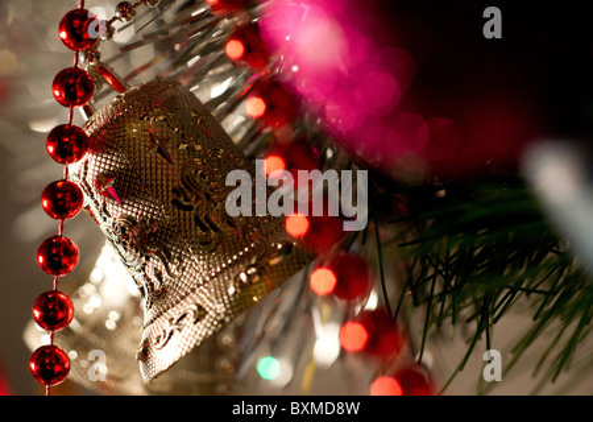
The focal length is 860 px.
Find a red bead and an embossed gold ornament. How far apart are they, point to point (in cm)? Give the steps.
Red bead: pixel (272, 104), depth ≈ 14.3 cm
Embossed gold ornament: pixel (179, 219), depth ≈ 12.8 cm
Gap in the image plane ≈ 2.3 cm
Depth gap = 14.3 - 12.8 = 1.5 cm
Straight-line distance = √(gap in the image plane² + depth gap²) = √(2.3² + 1.5²) = 2.7 cm
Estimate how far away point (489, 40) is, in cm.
11.2
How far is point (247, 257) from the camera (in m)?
0.123
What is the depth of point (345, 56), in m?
0.124
